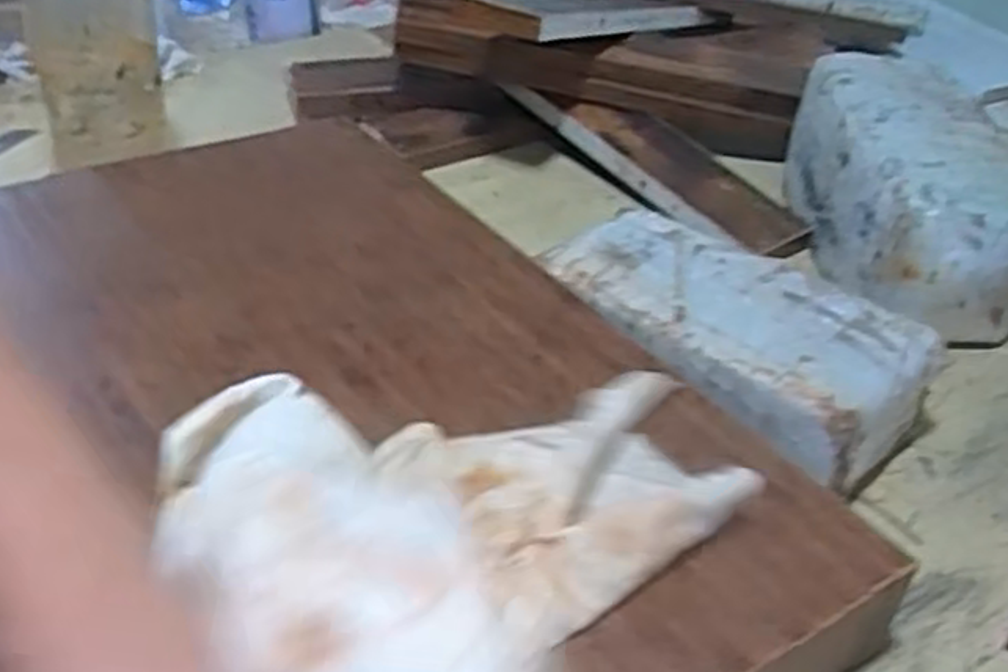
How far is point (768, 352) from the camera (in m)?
0.534
